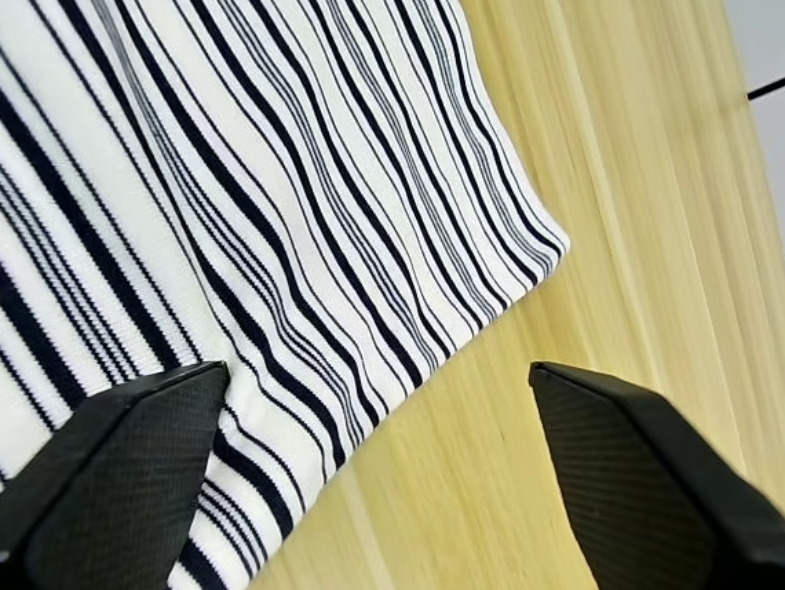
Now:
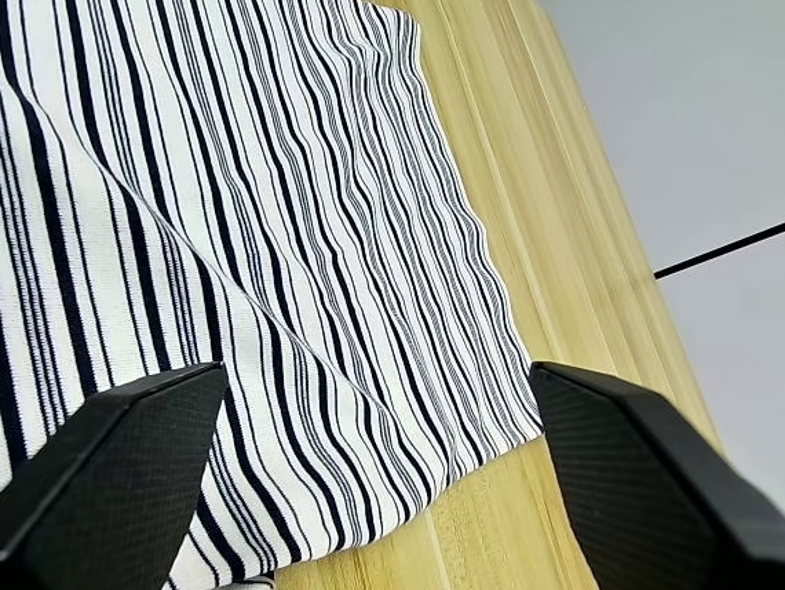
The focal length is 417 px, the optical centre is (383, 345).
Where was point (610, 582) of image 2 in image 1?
on the gripper
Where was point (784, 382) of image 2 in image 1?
out of view
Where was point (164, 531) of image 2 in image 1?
on the gripper
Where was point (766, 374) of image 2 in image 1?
out of view
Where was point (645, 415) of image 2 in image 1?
on the gripper
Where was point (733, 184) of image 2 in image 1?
out of view
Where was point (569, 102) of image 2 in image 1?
out of view
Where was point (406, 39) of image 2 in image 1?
out of view
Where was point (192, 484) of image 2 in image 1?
on the gripper
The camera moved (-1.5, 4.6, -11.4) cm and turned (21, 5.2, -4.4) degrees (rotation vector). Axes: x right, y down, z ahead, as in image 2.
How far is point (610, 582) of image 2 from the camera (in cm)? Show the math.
In image 1: it moves with the camera, so can't triangulate
Depth: about 7.1 cm
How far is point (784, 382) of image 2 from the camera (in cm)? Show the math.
In image 1: out of view, so can't triangulate
Depth: about 84.3 cm
